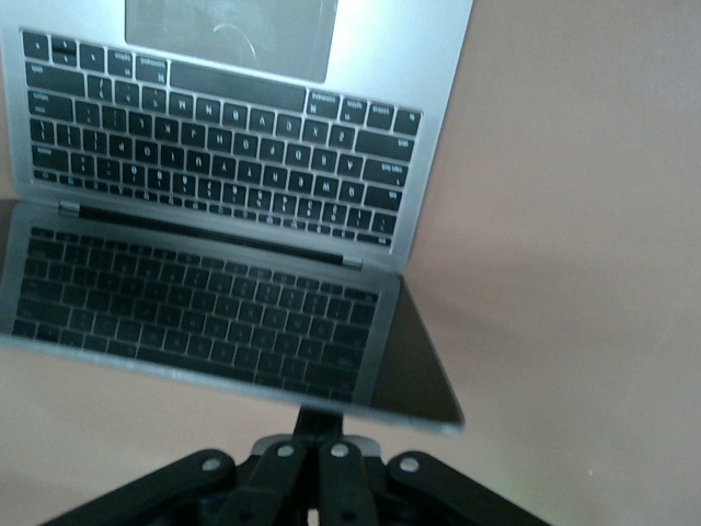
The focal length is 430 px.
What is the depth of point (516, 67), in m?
0.288
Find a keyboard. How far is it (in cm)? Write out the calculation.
Pixel: (129, 125)
Opposite edges: (28, 104), (406, 180)
Apparent span = sqrt((406 - 28)^2 + (180 - 104)^2) = 386 px
Real span: about 27.3 cm
Distance = focal length * real span / apparent span = 430 * 27.3 / 386 = 30.4 cm
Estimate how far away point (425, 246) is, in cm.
33.3
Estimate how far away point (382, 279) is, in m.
0.319
